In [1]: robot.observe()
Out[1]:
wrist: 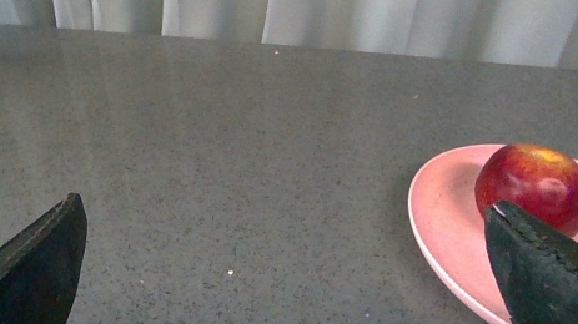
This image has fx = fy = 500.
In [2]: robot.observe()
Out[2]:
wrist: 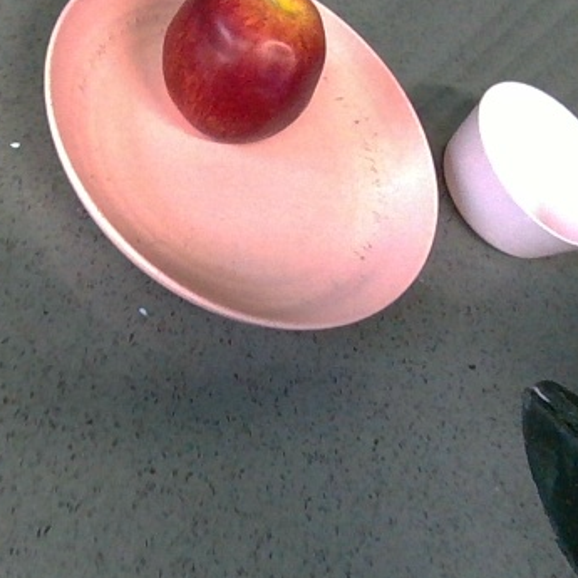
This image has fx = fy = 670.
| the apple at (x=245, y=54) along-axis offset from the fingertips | 0.23 meters |
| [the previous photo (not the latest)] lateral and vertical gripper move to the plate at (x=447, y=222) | 0.17 meters right and 0.23 meters down |
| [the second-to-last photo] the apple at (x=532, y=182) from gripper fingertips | 0.36 meters |
